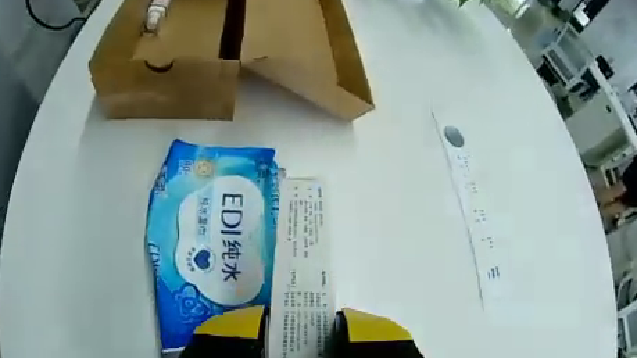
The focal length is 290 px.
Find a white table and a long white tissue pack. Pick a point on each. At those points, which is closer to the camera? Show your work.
White table: at (401, 176), depth ≈ 35.0 cm
Long white tissue pack: at (300, 282), depth ≈ 12.0 cm
Comparison: 12.0 < 35.0
Closer to the camera: long white tissue pack
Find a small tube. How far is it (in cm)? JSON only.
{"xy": [161, 7], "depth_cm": 35.1}
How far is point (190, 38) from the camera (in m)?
0.37
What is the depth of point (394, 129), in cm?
38.3
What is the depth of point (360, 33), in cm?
47.5
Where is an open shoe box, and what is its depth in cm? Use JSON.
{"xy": [221, 24], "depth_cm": 39.4}
